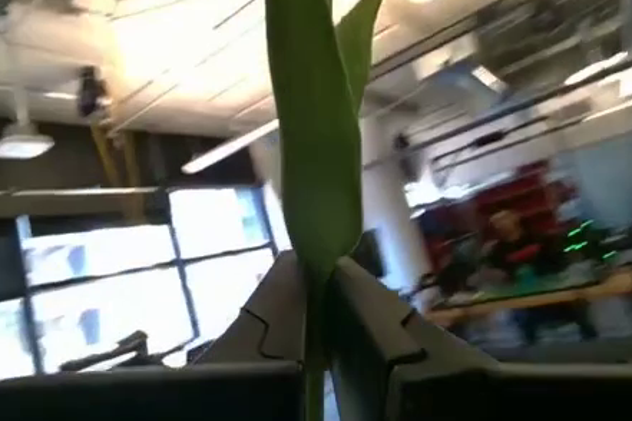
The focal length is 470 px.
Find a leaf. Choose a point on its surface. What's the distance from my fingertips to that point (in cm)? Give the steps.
Where the fingertips would meet: pixel (326, 272), depth ≈ 10.9 cm
Leaf: pixel (318, 122), depth ≈ 9.2 cm
Forward = object depth − fingertip depth = 9.2 − 10.9 = -1.7 cm
Right of the fingertips ≈ -0.3 cm
Down from the fingertips ≈ -3.3 cm
Total distance = √(forward² + right² + down²) = √((-1.7)² + (-0.3)² + (-3.3)²) = 3.7 cm
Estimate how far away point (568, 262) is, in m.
2.918
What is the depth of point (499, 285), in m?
3.048
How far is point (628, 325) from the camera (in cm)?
244.9
